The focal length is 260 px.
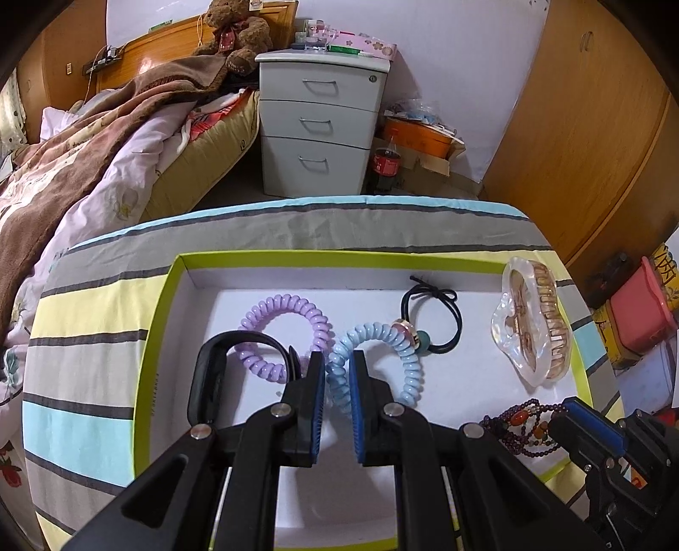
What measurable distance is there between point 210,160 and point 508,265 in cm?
72.0

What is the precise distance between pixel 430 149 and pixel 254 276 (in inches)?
40.99

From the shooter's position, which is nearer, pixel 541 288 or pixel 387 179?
pixel 541 288

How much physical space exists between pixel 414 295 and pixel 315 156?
799mm

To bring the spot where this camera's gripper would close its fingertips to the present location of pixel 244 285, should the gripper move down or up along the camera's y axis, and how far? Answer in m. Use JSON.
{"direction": "up", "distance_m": 0.039}

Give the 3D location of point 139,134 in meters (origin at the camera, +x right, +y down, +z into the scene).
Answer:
(-0.423, -0.339, 0.366)

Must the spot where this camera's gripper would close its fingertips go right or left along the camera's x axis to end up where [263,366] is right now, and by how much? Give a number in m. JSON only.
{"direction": "left", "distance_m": 0.038}

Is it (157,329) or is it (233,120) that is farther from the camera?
(233,120)

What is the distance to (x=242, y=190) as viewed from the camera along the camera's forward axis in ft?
3.167

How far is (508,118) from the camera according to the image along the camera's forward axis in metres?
0.834

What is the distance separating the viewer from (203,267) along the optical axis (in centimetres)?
14.2

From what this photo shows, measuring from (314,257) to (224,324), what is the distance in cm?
6.7

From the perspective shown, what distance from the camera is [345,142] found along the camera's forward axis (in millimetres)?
751

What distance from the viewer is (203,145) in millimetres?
549

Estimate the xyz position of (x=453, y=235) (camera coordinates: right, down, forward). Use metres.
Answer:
(0.109, -0.051, 0.220)

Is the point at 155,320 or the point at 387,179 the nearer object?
the point at 155,320

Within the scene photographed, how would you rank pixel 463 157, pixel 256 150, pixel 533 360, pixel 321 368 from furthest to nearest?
pixel 463 157 → pixel 256 150 → pixel 533 360 → pixel 321 368

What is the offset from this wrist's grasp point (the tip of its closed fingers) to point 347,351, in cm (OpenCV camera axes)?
(0.6, -0.4, 0.4)

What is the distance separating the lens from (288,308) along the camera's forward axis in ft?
0.502

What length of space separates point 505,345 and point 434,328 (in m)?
0.058

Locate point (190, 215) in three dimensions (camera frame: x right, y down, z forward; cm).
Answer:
(-12.6, -6.6, 19.5)

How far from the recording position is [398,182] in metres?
1.021

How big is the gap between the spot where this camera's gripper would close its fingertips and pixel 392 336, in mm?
33

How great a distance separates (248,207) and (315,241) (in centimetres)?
7.0

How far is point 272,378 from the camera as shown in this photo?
130 millimetres

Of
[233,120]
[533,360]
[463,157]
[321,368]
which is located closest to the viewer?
[321,368]

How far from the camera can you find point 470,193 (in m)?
1.208
